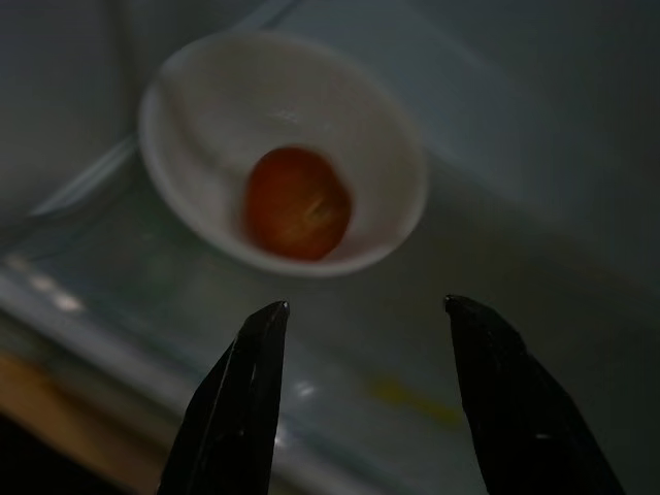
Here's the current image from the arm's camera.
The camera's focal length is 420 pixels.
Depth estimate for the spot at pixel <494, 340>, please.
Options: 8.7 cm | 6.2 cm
8.7 cm
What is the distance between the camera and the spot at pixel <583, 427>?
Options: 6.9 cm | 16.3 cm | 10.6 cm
6.9 cm
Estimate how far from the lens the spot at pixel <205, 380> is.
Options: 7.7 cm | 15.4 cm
7.7 cm
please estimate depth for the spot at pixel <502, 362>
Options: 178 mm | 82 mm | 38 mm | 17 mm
82 mm
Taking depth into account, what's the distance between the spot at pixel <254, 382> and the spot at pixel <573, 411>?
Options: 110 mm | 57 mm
57 mm
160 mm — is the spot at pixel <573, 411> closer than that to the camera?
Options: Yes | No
Yes
